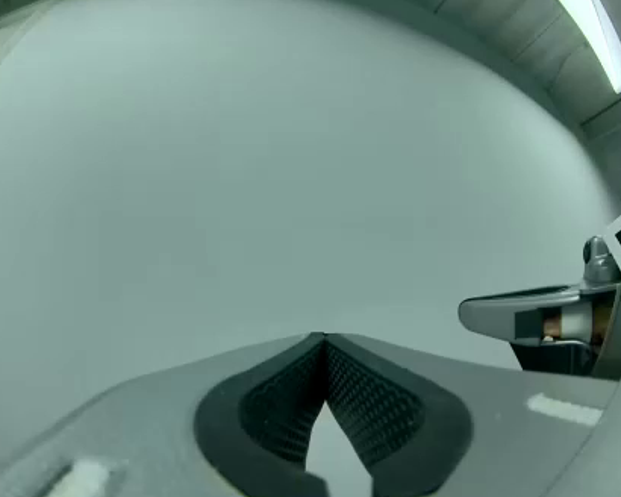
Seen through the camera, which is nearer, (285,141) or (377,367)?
(377,367)

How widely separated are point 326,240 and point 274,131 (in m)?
0.202

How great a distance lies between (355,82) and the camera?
42.9 cm

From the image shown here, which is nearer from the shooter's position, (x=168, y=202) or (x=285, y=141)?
(x=168, y=202)

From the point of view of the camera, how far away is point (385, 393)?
0.070 meters

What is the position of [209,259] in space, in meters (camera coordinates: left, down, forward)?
(0.132, 0.016, 0.288)

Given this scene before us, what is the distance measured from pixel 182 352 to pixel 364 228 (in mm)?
313

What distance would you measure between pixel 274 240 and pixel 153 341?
20.8cm

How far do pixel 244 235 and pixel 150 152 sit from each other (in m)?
0.196

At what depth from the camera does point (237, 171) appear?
1.047 feet

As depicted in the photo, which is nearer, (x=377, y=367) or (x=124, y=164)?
(x=377, y=367)

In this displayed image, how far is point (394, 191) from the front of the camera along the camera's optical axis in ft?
1.287

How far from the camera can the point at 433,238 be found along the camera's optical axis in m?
0.399

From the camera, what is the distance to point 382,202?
0.380 metres

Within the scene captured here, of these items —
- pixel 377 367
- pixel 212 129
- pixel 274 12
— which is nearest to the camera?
pixel 377 367

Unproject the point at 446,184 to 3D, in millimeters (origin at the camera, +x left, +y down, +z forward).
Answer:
(-299, -138, 443)

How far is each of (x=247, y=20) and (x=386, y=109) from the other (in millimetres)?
413

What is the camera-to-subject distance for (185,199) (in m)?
0.292

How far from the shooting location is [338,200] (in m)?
0.356

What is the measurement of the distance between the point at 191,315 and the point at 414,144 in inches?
20.27

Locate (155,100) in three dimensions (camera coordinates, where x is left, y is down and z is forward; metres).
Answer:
(0.268, -0.244, 0.299)

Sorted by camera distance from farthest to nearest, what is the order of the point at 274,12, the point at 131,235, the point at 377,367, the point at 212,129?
the point at 274,12
the point at 212,129
the point at 131,235
the point at 377,367

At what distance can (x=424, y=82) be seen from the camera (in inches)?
20.11
